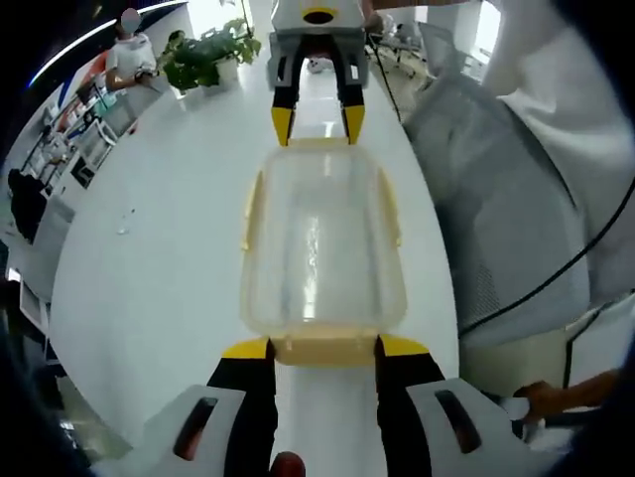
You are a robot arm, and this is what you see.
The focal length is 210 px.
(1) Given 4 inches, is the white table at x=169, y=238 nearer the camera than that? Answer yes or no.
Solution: no
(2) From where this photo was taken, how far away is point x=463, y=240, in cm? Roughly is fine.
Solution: About 25 centimetres from the camera.
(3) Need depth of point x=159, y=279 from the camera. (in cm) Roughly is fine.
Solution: Estimated at 25 centimetres.
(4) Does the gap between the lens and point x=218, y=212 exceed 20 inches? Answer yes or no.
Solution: no
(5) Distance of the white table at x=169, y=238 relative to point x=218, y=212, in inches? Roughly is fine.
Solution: I get 4 inches.
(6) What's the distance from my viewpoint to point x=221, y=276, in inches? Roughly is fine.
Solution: It's about 10 inches away.
